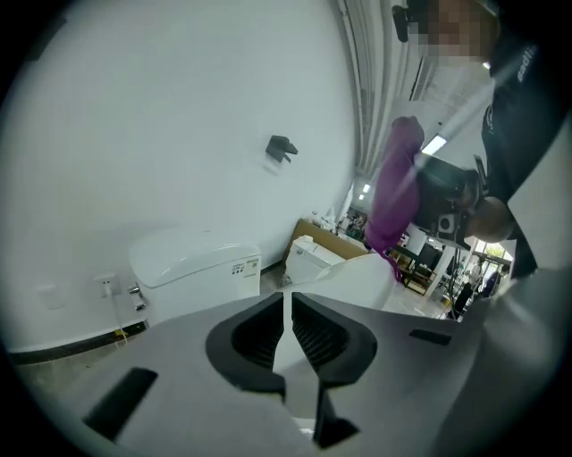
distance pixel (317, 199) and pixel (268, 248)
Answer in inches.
40.0 inches
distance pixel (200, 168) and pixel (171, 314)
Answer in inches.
18.6 inches
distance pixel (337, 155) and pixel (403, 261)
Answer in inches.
126.0 inches
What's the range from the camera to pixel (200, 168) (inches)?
16.9 inches
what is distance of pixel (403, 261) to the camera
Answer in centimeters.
282.4 centimeters
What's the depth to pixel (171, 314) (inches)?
8.5 inches
